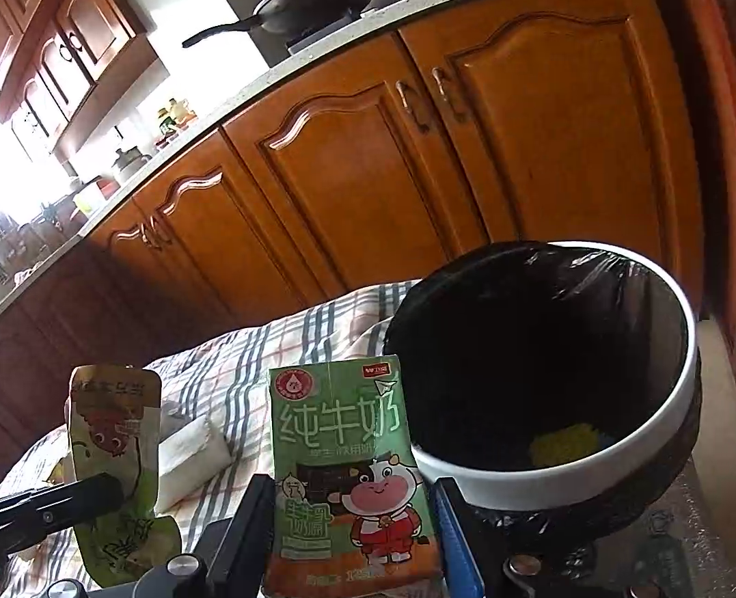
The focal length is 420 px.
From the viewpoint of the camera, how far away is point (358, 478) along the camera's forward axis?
10.6cm

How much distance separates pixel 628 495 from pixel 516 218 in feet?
2.199

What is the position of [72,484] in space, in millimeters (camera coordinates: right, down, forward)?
(-125, 72, 131)

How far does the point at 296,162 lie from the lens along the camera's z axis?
0.840 m

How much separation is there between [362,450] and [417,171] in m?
0.720

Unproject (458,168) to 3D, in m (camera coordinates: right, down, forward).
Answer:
(0.164, -0.243, 0.734)

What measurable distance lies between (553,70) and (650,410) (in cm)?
55.2

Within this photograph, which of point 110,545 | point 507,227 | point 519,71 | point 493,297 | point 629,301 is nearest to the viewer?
point 110,545

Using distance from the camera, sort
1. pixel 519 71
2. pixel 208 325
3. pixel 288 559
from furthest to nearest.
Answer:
pixel 208 325 → pixel 519 71 → pixel 288 559

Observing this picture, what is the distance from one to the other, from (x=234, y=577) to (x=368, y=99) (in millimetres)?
764

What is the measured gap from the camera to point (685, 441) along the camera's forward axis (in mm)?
158

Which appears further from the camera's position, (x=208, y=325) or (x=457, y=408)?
(x=208, y=325)

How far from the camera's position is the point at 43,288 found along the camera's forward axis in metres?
1.145

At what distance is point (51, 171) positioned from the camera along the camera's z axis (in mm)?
1638

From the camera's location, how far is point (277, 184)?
2.921 feet

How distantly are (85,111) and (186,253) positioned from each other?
93.5cm

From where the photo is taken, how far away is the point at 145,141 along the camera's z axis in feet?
5.128

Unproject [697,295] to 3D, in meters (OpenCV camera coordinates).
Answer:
(0.668, -0.044, 0.664)

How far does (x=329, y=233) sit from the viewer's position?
3.057 feet

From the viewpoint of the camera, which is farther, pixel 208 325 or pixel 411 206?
pixel 208 325

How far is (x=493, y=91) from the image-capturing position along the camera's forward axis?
61.9 centimetres

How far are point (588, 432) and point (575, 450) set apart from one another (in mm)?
20

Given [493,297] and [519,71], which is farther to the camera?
[519,71]
